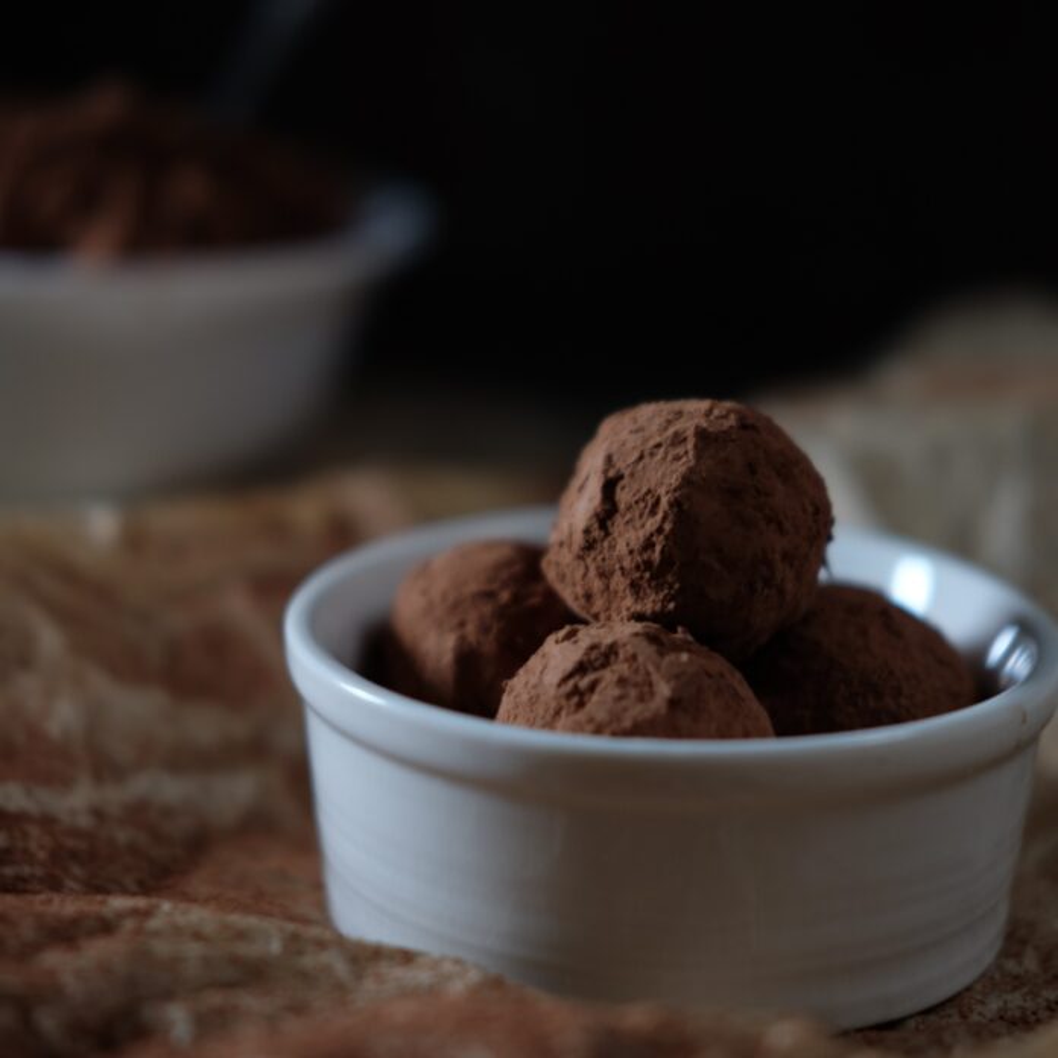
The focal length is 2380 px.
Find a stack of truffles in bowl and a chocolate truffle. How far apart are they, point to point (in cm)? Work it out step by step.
Stack of truffles in bowl: pixel (672, 601), depth ≈ 26.5 cm
Chocolate truffle: pixel (690, 525), depth ≈ 26.3 cm
Offset in the image plane ≈ 0.9 cm
Depth offset = 26.5 - 26.3 = 0.2 cm
Distance = √(offset in the image plane² + depth offset²) = √(0.9² + 0.2²) = 0.9 cm
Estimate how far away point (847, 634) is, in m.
0.278
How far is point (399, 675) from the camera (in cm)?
28.9
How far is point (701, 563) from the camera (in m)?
0.263
